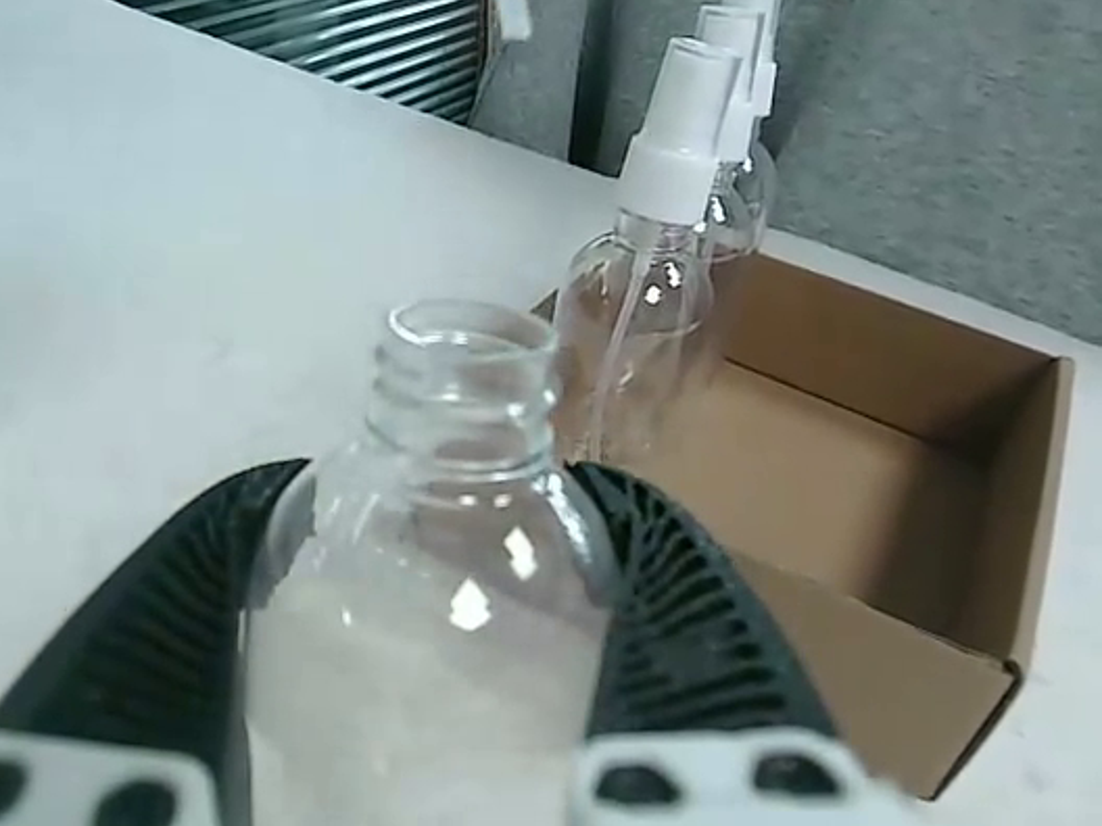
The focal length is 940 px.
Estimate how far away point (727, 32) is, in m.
0.253
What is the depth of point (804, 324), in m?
0.344
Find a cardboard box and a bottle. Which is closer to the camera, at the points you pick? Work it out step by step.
Cardboard box: pixel (873, 443), depth ≈ 33.1 cm
Bottle: pixel (635, 301), depth ≈ 24.3 cm
Comparison: 24.3 < 33.1
Closer: bottle
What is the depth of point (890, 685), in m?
0.219
